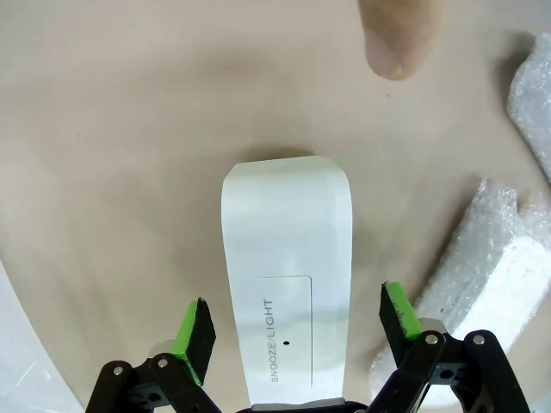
* **farther one between point (50,367) and point (10,169):** point (50,367)
* **point (164,157) observed depth:** 16.7cm
* **range to point (112,237):** 18.0cm
* **nearest pick (point (240,26), point (461,202)):** point (240,26)
* **point (287,16) depth from viewpoint:** 14.6cm
